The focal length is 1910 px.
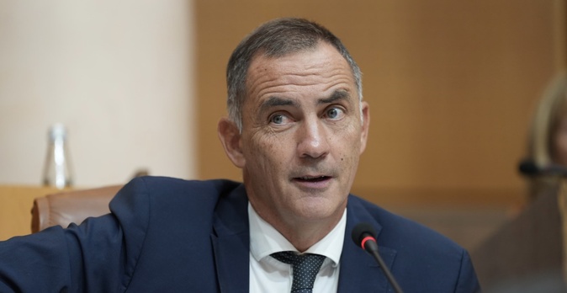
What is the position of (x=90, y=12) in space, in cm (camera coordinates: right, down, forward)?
(-106, -74, 1050)

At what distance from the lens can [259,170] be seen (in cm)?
624

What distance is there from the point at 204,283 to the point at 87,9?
185 inches

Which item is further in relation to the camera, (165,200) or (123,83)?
(123,83)

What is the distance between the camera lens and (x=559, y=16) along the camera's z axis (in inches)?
697

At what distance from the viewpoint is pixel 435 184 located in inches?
696

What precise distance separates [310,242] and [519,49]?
38.7 feet

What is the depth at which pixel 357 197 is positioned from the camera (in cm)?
696

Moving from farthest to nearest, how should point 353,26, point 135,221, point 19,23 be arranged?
1. point 353,26
2. point 19,23
3. point 135,221

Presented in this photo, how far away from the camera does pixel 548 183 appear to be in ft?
30.0

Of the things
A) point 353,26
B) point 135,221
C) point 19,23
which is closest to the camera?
point 135,221

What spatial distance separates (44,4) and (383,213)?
411 centimetres

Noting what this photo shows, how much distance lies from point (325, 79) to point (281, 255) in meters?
0.60

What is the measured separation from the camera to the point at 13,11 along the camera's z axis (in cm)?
1034

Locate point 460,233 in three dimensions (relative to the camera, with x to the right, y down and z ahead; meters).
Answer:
(1.54, 0.76, 16.56)

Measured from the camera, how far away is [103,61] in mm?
10539

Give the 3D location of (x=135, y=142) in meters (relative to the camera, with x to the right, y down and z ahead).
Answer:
(-0.84, -0.02, 10.86)

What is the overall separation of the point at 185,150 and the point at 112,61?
1.08 meters

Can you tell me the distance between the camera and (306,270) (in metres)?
6.17

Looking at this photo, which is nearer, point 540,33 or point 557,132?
point 557,132

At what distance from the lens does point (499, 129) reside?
58.3 ft

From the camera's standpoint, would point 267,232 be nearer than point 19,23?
Yes

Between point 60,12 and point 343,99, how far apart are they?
451 cm
